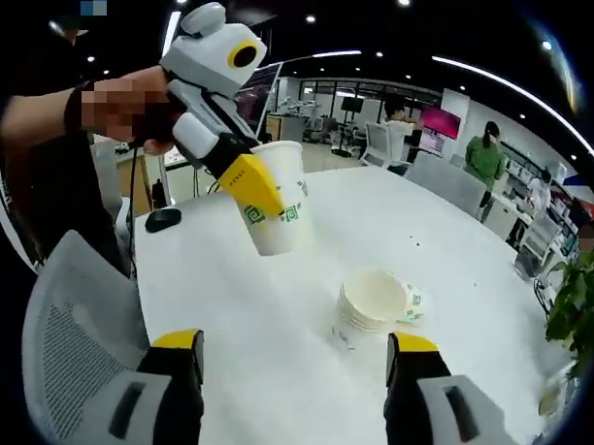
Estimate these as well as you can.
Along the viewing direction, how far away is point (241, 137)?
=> 0.165 m.
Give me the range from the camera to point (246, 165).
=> That's 0.127 m.
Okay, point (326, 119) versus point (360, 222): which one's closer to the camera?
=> Point (360, 222).
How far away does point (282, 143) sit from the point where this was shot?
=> Estimated at 0.148 m.
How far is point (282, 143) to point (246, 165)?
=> Close to 0.039 m.
